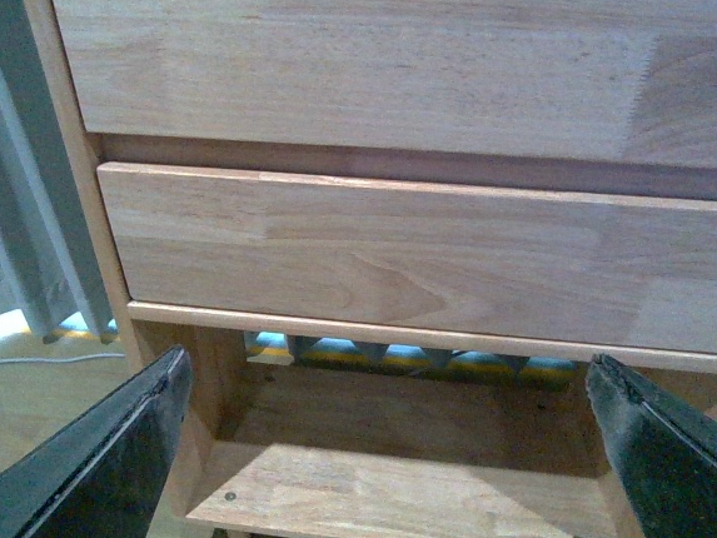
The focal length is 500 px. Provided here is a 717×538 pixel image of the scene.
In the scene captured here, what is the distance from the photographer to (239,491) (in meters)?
0.69

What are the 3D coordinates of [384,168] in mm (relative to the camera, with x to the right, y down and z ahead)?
(19, -74, 370)

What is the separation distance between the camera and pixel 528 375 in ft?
2.92

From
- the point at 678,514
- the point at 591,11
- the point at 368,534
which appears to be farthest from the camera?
the point at 368,534

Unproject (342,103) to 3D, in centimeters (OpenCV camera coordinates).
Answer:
(-1.1, -11.3, 33.9)

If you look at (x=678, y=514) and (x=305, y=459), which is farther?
(x=305, y=459)

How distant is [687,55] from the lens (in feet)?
0.99

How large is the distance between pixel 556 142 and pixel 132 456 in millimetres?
332

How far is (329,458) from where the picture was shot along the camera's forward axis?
0.74m

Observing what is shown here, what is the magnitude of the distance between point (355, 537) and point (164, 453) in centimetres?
63.2

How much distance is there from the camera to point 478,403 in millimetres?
832

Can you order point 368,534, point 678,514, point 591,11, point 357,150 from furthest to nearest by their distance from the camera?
point 368,534 → point 357,150 → point 591,11 → point 678,514

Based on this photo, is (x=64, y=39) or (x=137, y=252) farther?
(x=137, y=252)

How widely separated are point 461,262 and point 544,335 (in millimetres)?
105

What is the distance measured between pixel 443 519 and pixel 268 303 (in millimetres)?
418

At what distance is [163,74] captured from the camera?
0.34 m

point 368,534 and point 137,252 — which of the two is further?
point 368,534

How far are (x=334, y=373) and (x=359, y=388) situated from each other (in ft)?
0.19

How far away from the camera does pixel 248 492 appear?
2.257ft

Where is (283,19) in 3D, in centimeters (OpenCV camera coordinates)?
(-4.8, -15.9, 31.4)

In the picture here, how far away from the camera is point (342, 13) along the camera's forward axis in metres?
0.31

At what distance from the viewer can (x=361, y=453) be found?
746 millimetres
